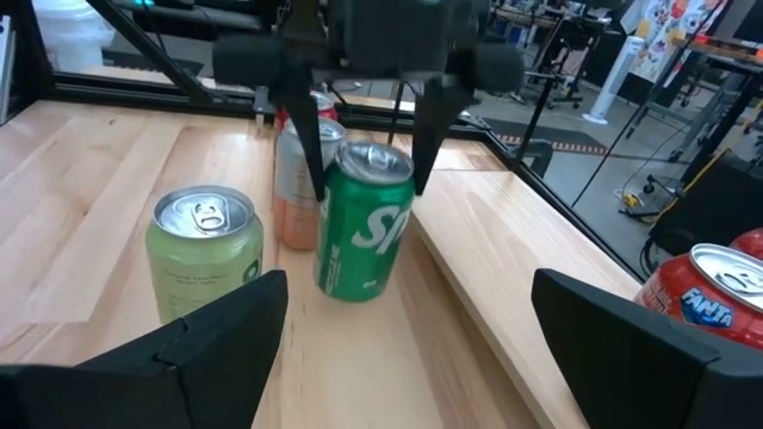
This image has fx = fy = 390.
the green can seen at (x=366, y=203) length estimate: 5 inches
